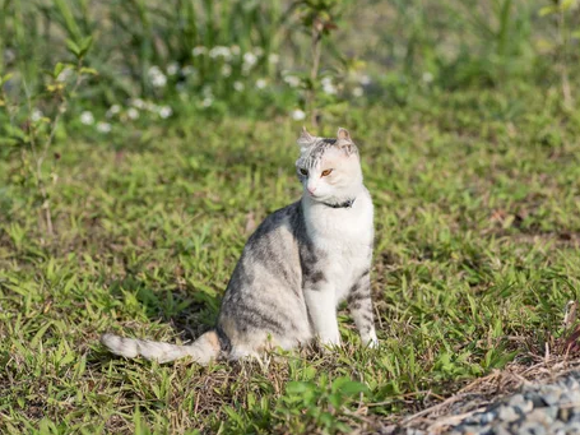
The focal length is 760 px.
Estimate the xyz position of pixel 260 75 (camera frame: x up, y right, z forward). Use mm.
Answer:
(1335, -276, 7181)

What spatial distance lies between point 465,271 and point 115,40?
14.7 ft

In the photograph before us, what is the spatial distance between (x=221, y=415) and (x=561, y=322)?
56.9 inches

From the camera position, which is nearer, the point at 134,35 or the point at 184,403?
the point at 184,403

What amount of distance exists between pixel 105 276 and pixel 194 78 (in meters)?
3.18

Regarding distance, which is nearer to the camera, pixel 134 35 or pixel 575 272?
pixel 575 272

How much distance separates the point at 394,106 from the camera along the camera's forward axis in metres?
6.66

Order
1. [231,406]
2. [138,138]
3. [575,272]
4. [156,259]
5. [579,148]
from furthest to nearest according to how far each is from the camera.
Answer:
[138,138] > [579,148] > [156,259] > [575,272] > [231,406]

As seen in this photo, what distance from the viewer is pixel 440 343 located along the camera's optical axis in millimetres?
3216

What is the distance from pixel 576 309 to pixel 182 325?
1.90m

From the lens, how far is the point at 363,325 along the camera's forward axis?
3.38 m

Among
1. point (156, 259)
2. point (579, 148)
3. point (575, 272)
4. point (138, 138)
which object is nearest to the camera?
point (575, 272)

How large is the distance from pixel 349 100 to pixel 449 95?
0.90 meters

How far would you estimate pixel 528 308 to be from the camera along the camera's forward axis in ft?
11.3

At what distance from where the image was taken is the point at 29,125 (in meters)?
4.41

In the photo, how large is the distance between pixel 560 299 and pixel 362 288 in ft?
3.03

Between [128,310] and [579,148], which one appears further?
[579,148]

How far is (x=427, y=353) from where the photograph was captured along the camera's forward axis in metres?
3.02

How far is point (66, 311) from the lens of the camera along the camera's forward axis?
12.9 ft

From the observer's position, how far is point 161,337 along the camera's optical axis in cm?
370

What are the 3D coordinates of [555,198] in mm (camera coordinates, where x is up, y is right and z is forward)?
(120, 1670, 4731)

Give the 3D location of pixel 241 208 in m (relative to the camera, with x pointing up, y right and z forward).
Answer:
(0.06, -0.31, 4.93)

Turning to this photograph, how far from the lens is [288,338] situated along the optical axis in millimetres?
3318
